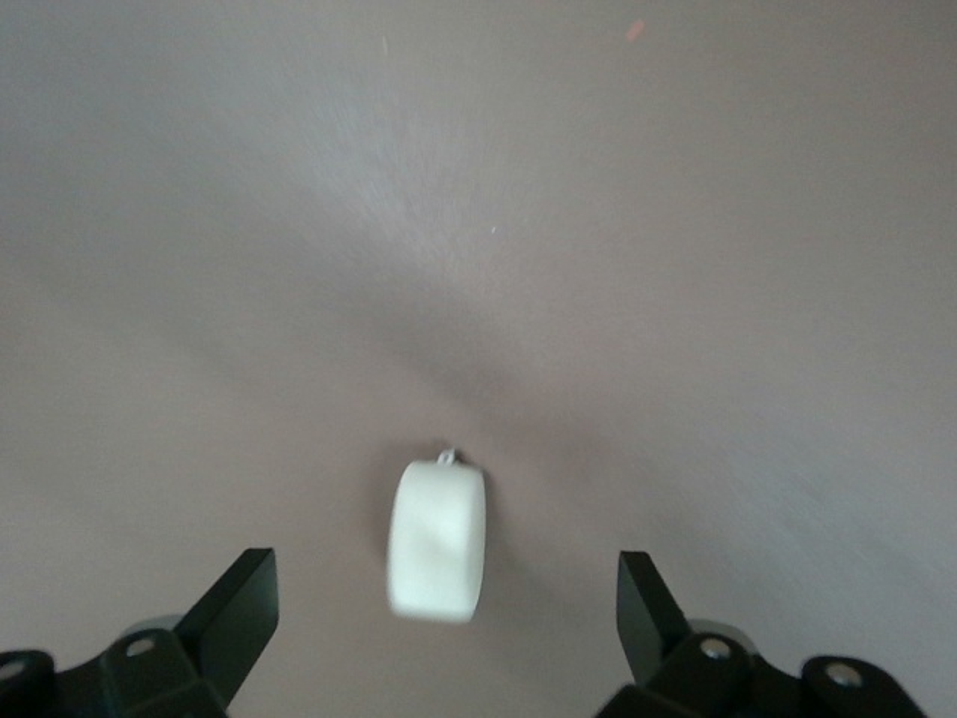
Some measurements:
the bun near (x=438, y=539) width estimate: 40 millimetres
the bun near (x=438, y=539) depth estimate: 228 millimetres
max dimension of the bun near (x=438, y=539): 68 millimetres
